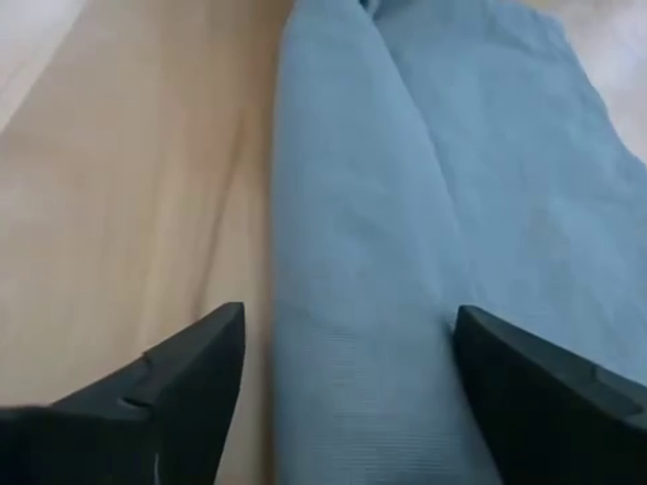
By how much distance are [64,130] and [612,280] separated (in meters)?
0.176

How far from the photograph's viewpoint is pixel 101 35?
5.85 inches

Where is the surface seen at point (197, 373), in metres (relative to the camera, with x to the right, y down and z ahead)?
(-0.021, 0.021, 0.071)

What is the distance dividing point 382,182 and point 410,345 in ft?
0.150

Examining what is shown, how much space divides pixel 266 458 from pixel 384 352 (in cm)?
3.5

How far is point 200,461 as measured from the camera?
0.246 ft

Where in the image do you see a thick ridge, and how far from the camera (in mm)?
[351,243], 114 mm

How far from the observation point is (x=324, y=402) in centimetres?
9.7

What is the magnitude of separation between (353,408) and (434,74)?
131 millimetres

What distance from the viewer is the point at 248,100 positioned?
0.493ft

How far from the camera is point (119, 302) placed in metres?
0.103

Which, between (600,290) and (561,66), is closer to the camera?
(600,290)

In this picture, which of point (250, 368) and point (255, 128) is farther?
point (255, 128)

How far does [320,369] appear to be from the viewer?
9.9 cm

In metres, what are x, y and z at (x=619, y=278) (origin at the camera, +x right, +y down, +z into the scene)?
(0.097, 0.012, 0.146)

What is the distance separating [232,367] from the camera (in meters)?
0.091

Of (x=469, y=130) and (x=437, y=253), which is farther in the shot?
(x=469, y=130)

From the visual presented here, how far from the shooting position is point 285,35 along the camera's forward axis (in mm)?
146
